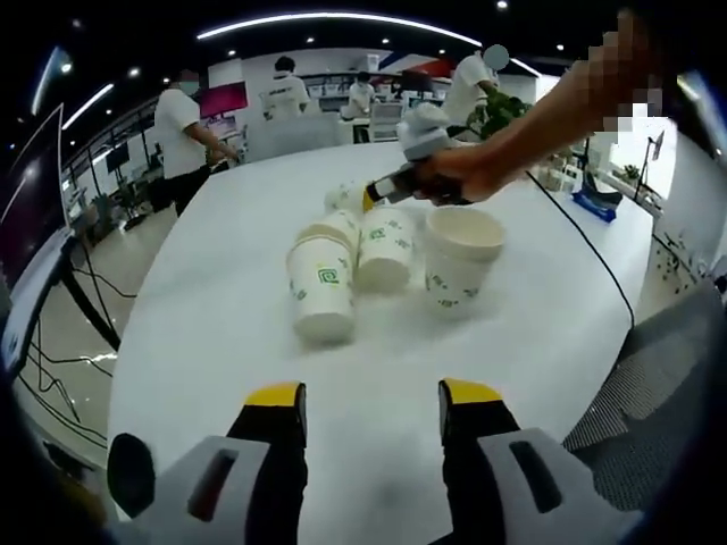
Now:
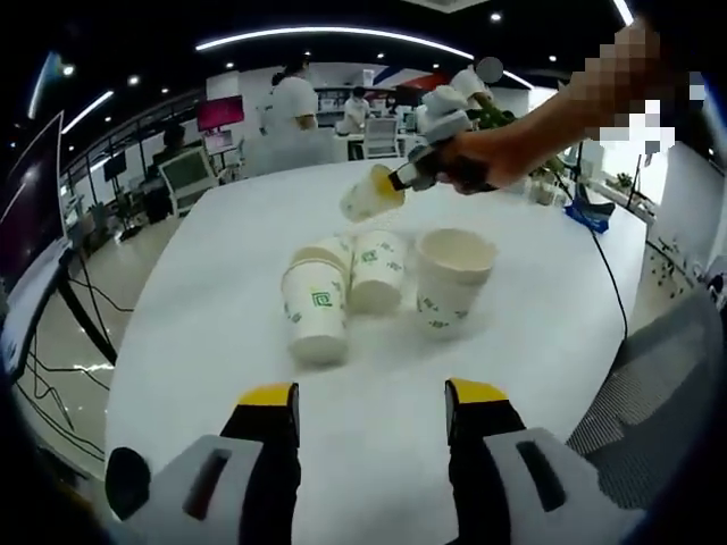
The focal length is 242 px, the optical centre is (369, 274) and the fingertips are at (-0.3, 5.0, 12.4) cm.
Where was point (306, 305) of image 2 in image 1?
[311, 282]
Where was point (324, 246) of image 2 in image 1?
[330, 224]
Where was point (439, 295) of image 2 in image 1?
[448, 273]
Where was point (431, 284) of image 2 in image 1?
[439, 262]
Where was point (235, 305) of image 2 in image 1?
[240, 286]
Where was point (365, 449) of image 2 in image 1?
[368, 430]
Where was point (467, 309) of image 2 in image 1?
[478, 286]
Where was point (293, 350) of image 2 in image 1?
[299, 328]
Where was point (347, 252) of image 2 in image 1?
[353, 230]
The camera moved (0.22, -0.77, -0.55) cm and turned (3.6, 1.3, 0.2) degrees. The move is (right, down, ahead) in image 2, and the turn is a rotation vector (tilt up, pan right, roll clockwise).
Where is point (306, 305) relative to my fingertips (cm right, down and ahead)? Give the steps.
Same point in image 1: (311, 282)
Lens distortion: small
Without the rotation = (311, 282) rotated by (-3.6, -1.3, -0.2) degrees = (305, 298)
Shift in y = 298 − 305 = -7 px, too small to triangulate
Estimated depth ≈ 20.6 cm
Right of the camera ≈ -5.6 cm
Down from the camera ≈ 2.7 cm
Offset = (right, down, depth) − fingertips = (-5.6, 2.7, 20.6) − (-0.3, 5.0, 12.4) = (-5.3, -2.3, 8.2) cm
Would closing now pinch that exact spot? no
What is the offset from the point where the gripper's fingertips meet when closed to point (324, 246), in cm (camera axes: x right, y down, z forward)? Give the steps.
Same point in image 1: (330, 224)
Lens distortion: small
Without the rotation = (330, 224) rotated by (-3.6, -1.3, -0.2) degrees = (325, 240)
Shift in y = 240 − 246 = -6 px, too small to triangulate
Estimated depth ≈ 26.7 cm
Right of the camera = (x − centre x) × depth ÷ focal length = (324 − 369) × 26.7 ÷ 242 = -5.0 cm
Down from the camera = (y − centre y) × depth ÷ focal length = (246 − 274) × 26.7 ÷ 242 = -3.1 cm
Offset = (right, down, depth) − fingertips = (-5.0, -3.1, 26.7) − (-0.3, 5.0, 12.4) = (-4.7, -8.1, 14.3) cm
Would closing now pinch that exact spot? no
